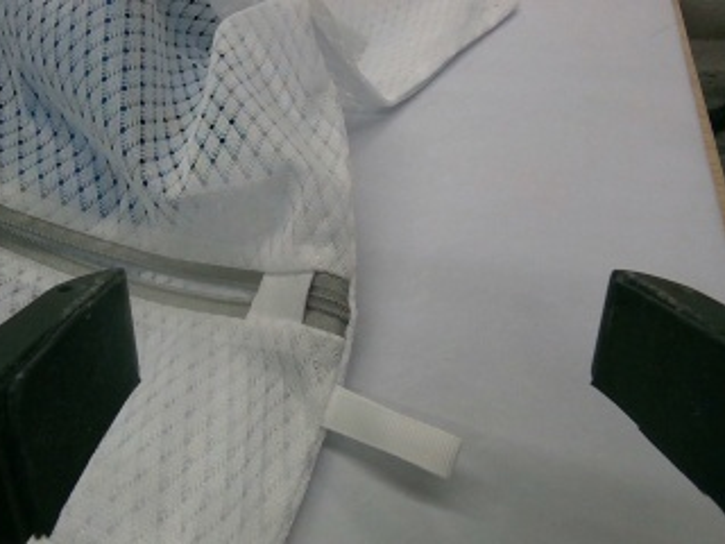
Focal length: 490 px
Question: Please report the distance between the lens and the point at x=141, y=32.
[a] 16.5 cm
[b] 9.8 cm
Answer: [a]

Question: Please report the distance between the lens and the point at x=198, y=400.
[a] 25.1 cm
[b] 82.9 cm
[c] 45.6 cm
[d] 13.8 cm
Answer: [d]

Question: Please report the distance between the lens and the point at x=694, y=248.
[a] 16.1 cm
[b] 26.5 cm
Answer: [a]

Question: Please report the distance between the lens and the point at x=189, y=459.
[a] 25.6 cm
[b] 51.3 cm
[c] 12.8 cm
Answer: [c]

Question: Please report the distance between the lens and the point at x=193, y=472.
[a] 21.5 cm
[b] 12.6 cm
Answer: [b]

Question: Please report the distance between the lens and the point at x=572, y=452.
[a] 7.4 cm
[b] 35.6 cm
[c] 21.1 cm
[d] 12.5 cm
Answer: [d]

